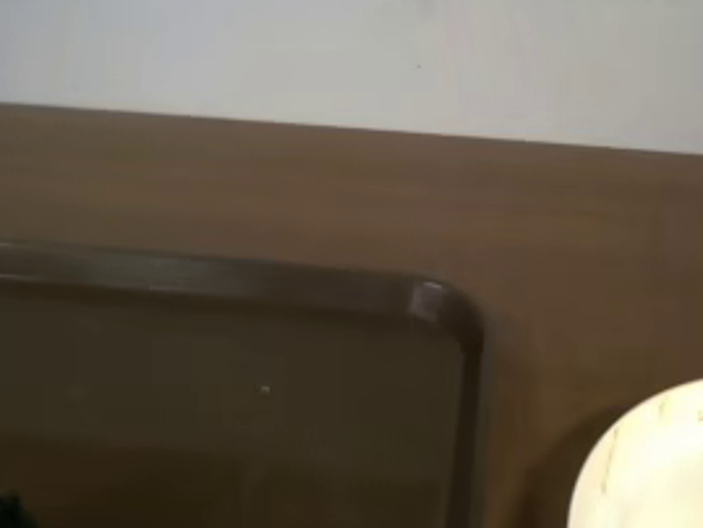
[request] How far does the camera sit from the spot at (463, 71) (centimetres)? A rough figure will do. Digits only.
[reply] 60
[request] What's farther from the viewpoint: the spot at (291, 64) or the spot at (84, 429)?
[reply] spot at (291, 64)
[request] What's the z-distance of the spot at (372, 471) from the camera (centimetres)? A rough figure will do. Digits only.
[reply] 34
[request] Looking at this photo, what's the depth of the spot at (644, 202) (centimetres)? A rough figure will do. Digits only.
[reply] 53
